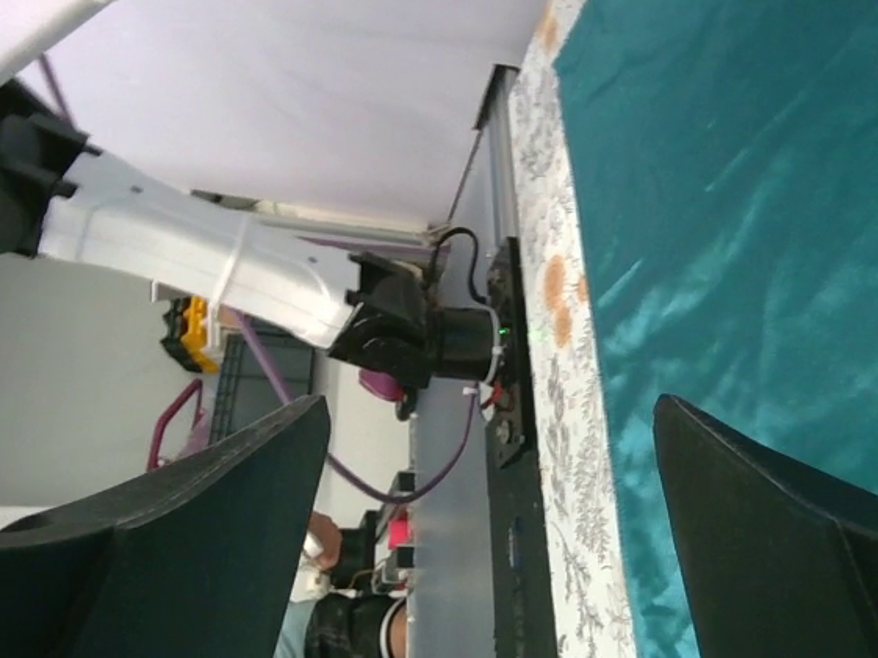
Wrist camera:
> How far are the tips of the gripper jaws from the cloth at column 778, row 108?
Approx. 0.170 m.
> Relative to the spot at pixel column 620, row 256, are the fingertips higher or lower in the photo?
Lower.
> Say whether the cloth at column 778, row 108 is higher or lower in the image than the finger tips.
Higher.
